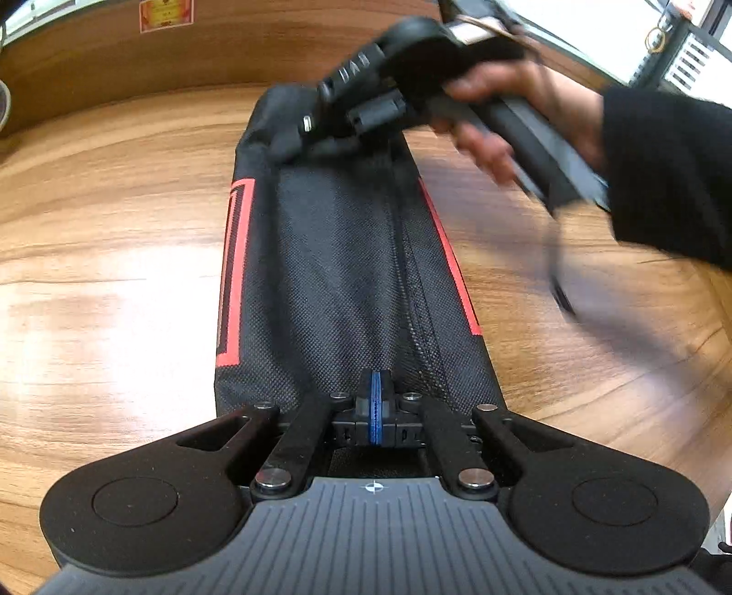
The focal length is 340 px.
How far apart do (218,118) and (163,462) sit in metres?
0.317

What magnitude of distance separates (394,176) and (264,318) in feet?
0.414

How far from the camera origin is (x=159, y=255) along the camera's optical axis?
18.2 centimetres

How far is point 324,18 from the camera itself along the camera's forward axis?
0.275m

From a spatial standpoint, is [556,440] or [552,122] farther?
[552,122]

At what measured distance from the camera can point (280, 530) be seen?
4.7cm

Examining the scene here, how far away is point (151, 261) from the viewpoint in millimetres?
179

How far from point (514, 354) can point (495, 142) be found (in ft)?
0.419

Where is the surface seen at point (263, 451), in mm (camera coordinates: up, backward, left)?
(-39, -82, 29)

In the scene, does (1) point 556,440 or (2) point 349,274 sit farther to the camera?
(2) point 349,274

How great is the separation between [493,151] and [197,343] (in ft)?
0.614

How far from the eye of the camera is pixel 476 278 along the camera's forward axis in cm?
22.9

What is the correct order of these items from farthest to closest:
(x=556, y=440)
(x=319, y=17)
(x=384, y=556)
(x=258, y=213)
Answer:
(x=319, y=17)
(x=258, y=213)
(x=556, y=440)
(x=384, y=556)

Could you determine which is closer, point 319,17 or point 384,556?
point 384,556

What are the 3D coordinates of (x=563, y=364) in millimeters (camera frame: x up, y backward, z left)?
(-42, -207, -131)

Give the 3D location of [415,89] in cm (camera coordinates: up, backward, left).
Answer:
(11.8, -16.1, -2.4)

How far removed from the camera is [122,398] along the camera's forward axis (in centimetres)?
13.5

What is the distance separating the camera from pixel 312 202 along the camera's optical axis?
19.3cm

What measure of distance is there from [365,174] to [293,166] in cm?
4.7

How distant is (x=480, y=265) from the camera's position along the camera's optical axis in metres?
0.237

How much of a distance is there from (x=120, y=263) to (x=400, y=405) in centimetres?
19.0

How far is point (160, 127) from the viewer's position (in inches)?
9.92

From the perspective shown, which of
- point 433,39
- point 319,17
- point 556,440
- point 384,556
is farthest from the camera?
point 319,17
